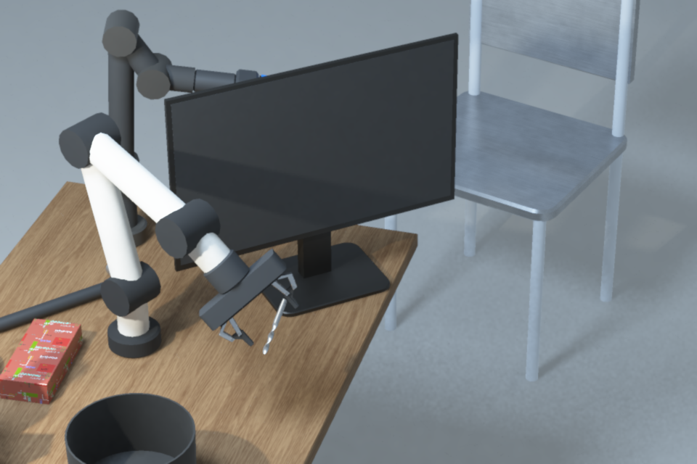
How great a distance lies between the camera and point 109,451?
3.229 meters

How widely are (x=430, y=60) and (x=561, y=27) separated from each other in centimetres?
116.6

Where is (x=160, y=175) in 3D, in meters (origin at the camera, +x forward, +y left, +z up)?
(5.430, 0.502, 0.151)

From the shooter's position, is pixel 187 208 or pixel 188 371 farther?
pixel 188 371

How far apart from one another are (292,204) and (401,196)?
0.216 m

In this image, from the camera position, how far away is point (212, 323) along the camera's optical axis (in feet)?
10.442

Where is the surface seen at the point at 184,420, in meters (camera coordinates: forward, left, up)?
(3.164, 0.257, -0.294)

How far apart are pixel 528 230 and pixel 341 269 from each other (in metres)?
1.588

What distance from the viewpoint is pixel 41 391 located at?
10.965ft

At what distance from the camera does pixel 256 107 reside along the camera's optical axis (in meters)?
3.409

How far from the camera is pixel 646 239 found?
5.146m

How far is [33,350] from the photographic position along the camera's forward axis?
3.413 metres

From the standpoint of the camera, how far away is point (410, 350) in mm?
4746

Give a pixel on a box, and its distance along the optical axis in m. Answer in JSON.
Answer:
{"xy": [41, 361], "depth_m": 3.386}

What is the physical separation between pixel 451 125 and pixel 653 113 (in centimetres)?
220.0

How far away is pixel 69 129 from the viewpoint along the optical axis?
329.7cm

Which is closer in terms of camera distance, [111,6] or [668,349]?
[668,349]

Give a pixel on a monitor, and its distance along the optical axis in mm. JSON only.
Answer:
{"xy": [319, 159], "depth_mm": 3521}

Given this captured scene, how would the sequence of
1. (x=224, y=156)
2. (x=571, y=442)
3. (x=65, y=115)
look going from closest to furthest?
(x=224, y=156) < (x=571, y=442) < (x=65, y=115)
